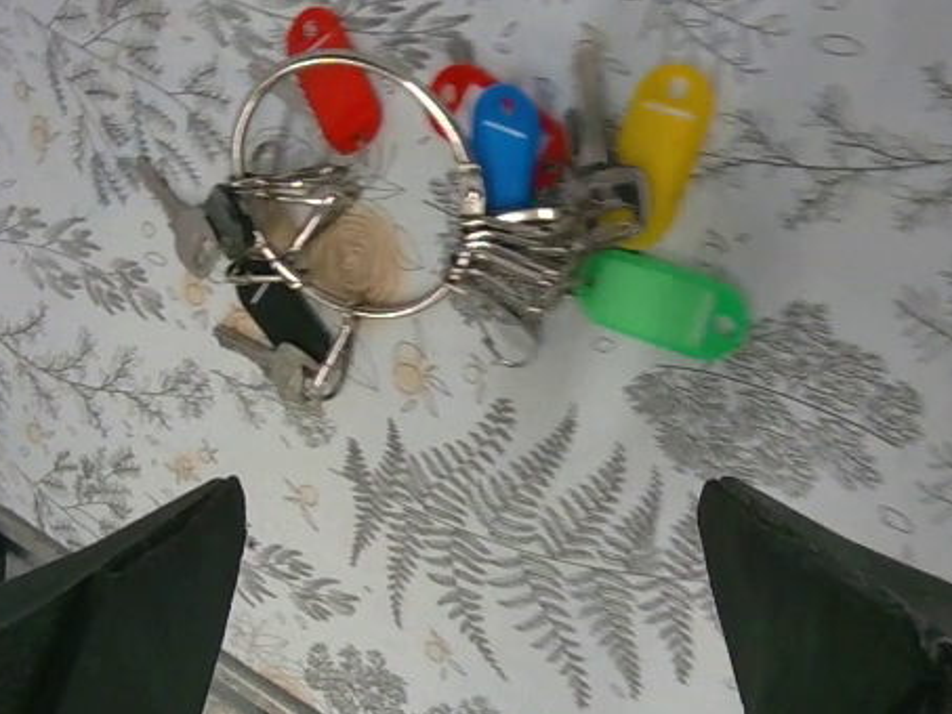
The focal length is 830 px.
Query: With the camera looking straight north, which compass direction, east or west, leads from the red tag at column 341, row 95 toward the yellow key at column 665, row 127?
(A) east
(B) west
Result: (A) east
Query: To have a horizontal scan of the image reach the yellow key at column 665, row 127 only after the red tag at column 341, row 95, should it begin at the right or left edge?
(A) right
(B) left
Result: (B) left
